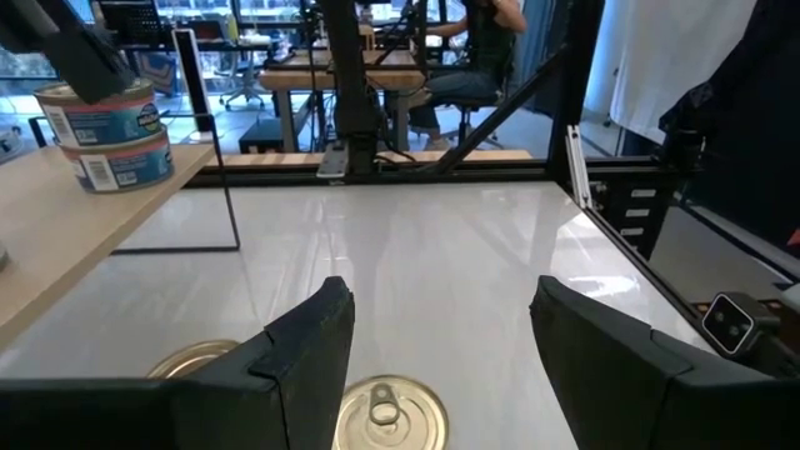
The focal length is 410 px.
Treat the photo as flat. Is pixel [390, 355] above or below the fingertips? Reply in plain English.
In the photo, pixel [390, 355] is below the fingertips.
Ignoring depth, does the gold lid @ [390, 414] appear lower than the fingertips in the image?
Yes.
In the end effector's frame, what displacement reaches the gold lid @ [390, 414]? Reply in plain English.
Estimate: 2.0 cm to the left, 16.4 cm down and 12.6 cm forward.
